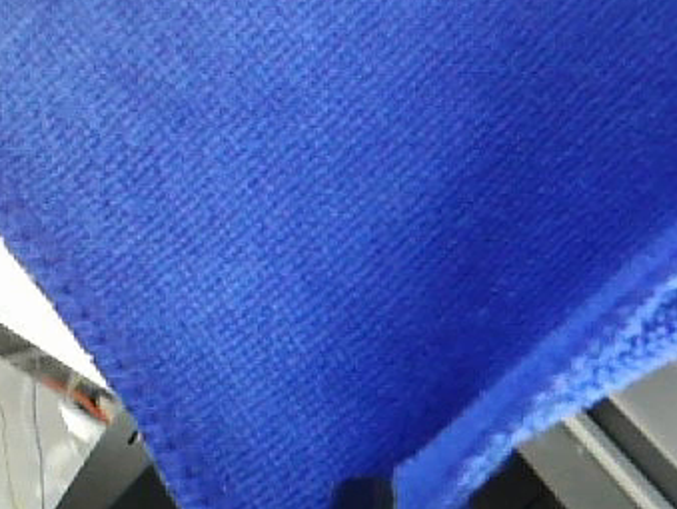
Is point (x=14, y=234) located more distant from the camera compared to point (x=78, y=424)? Return a boolean.

false

From where this photo was taken, how far away is the towel at (x=414, y=160)? Answer in a sentence.

It's about 141mm away.

I need the actual distance from point (x=14, y=234) to the towel at (x=414, y=160), not the on-screen one. Answer in a sentence.

That's roughly 58mm.

